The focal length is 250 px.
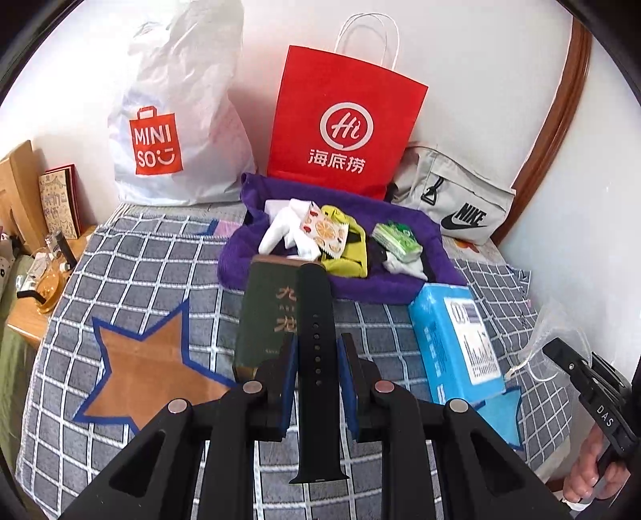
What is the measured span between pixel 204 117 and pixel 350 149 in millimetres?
237

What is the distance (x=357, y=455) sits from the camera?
0.19 m

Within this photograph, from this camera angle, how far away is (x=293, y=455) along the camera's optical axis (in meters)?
0.18

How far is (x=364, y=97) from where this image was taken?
29.6cm

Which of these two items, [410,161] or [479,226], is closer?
[410,161]

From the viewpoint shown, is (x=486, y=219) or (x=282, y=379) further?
(x=486, y=219)

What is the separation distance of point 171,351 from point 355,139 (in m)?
0.39

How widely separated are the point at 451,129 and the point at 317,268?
0.55 meters

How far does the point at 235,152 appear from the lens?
0.32 metres

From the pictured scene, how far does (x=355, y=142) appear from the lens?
35.6 cm

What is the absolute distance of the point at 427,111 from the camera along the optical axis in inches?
16.17

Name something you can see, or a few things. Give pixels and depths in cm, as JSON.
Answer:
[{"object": "dark green box", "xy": [269, 312], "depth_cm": 20.6}, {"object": "bed", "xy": [132, 272], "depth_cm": 25.5}, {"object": "grey pouch", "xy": [453, 200], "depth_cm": 43.1}, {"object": "red paper bag", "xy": [341, 128], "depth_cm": 33.7}, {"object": "blue carton", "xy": [453, 344], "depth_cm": 23.5}, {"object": "white plastic bag", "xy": [180, 120], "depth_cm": 22.1}]

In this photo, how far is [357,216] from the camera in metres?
0.43

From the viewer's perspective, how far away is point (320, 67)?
0.843 ft

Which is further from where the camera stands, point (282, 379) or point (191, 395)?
point (191, 395)

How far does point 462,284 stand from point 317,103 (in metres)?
0.36

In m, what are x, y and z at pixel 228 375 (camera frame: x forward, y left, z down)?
(0.215, 0.085, 0.095)

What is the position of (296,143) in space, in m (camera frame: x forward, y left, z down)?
(0.356, 0.033, -0.219)
